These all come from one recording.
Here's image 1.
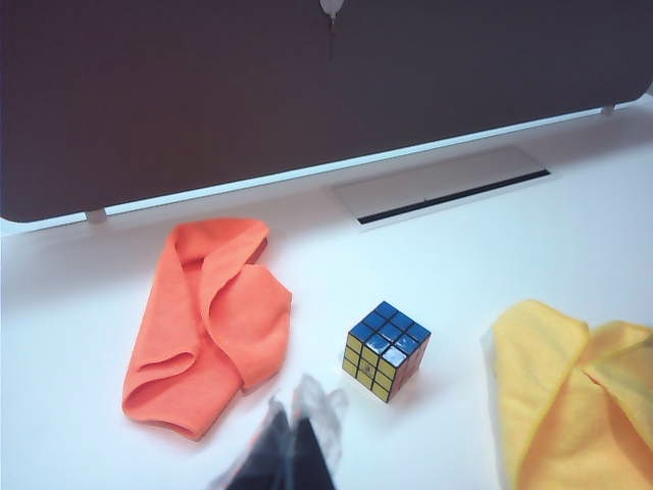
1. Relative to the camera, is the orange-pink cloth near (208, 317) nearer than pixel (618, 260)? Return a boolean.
true
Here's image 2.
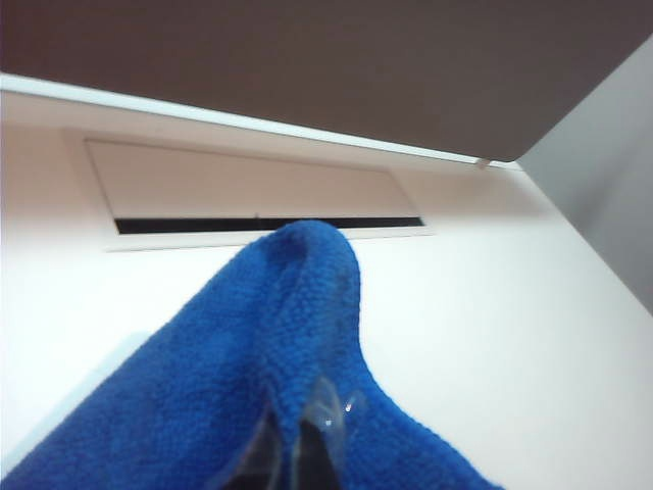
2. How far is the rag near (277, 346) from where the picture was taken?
~4.2 inches
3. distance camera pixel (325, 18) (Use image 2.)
~16.3 inches
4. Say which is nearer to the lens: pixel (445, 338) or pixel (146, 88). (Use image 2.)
pixel (146, 88)
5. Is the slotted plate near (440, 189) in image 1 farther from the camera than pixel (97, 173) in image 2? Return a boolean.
true
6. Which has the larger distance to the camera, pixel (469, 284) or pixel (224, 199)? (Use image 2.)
pixel (469, 284)
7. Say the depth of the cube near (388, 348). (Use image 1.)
~16.5 inches
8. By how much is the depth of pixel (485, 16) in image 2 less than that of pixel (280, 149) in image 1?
5.7 inches
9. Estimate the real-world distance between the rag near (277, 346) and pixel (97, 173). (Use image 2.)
~11.6 inches
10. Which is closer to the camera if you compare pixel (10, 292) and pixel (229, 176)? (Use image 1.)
pixel (10, 292)
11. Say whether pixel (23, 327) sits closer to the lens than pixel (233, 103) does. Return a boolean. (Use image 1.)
true
